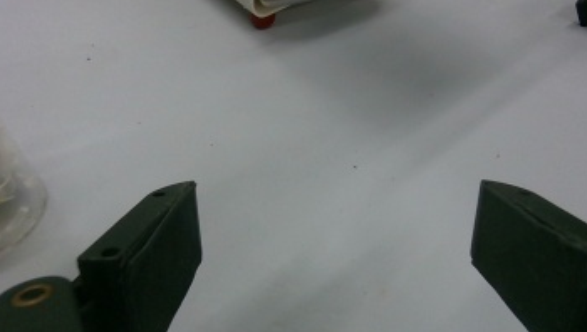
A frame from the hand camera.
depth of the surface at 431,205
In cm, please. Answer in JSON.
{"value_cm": 16.2}
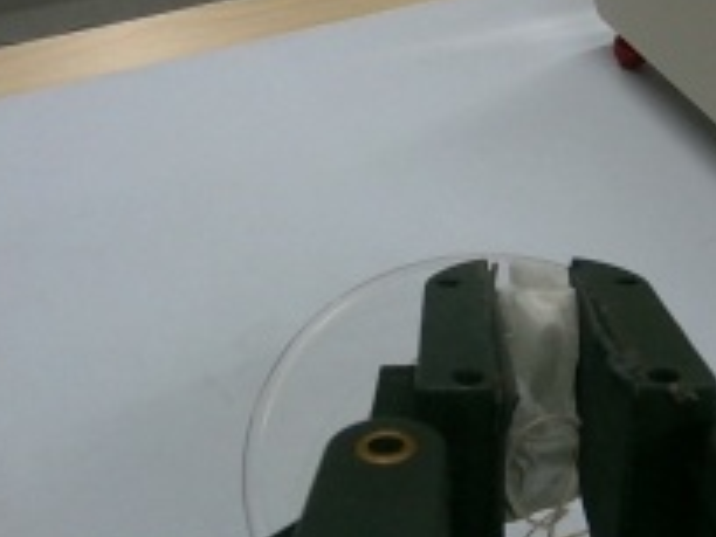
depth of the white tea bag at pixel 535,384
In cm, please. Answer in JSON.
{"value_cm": 9.7}
